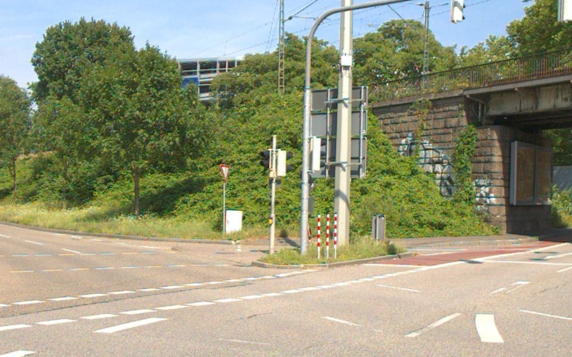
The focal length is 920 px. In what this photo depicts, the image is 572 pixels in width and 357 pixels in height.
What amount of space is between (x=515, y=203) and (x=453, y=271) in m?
24.5

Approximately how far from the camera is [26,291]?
606 inches

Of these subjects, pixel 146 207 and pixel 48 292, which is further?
pixel 146 207

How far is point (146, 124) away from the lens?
43158 mm

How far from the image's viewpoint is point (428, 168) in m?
45.8

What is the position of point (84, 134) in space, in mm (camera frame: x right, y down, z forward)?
(-9496, -1999, 43270)

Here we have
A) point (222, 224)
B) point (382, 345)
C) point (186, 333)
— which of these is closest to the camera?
point (382, 345)

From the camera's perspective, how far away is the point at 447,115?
4474 centimetres

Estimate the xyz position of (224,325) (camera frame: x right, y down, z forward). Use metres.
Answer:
(-0.77, 1.77, 11.58)

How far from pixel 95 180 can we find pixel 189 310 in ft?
164

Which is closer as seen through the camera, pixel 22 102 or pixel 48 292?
pixel 48 292

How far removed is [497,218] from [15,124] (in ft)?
136

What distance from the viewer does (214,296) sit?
15.0 meters

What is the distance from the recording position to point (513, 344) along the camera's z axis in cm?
1057

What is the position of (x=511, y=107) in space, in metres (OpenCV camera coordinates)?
(10.07, -3.05, 42.47)

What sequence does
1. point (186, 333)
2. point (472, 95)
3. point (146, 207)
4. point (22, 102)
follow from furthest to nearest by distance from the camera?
point (22, 102) > point (146, 207) > point (472, 95) > point (186, 333)

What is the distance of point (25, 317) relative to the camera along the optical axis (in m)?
12.1

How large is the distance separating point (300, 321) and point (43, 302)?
4.38 m

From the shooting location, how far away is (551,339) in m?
10.9

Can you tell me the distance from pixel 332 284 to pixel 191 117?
27.5m

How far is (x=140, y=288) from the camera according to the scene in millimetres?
16282

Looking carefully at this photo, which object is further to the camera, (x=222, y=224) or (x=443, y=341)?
(x=222, y=224)

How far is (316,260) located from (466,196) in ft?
71.2
